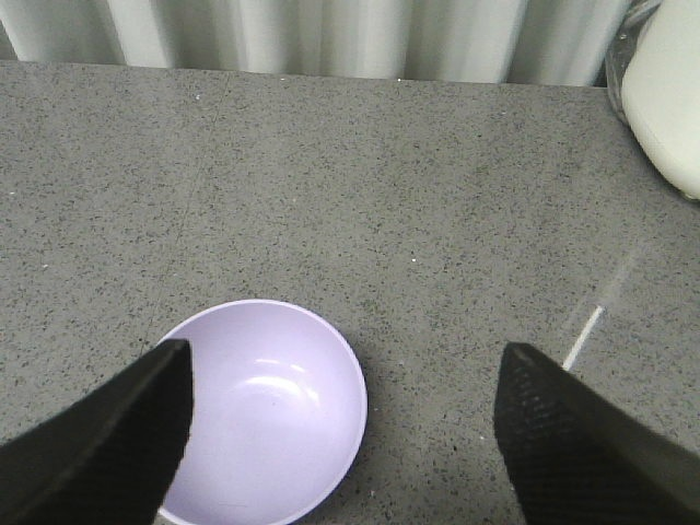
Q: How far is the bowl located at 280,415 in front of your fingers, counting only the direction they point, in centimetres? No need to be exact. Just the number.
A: 18
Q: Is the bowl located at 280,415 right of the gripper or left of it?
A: left
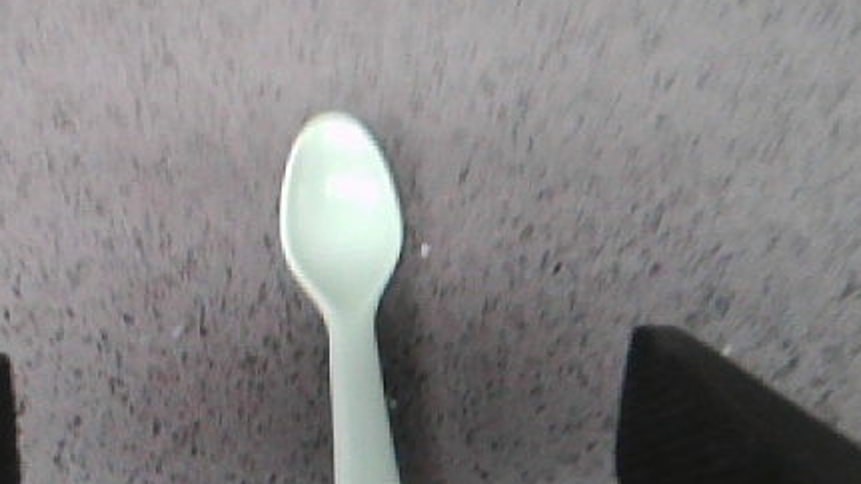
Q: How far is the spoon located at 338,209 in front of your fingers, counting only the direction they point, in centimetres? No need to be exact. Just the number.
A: 15
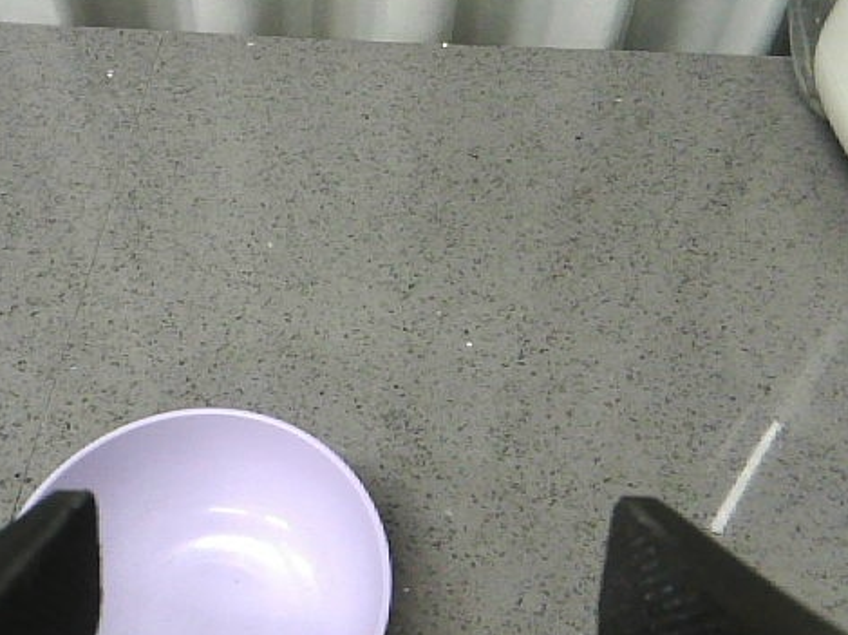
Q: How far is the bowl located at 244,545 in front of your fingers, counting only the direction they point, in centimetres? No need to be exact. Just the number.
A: 20
